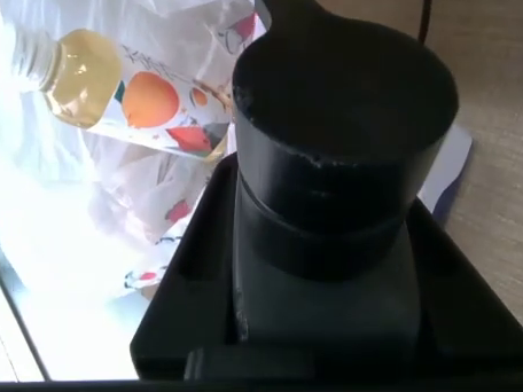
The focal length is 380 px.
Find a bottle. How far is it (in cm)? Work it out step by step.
Location: (115, 93)
Edge pixels: (100, 133), (128, 48)
Span in the image = √((128 − 100)² + (133 − 48)²) = 89 px
True span ≈ 6.3 cm
Depth = focal length × true span ÷ span in the image = 380 × 6.3 ÷ 89 = 26.9 cm
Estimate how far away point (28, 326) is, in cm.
208.2
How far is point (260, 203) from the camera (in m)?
0.07
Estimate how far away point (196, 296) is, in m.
0.08
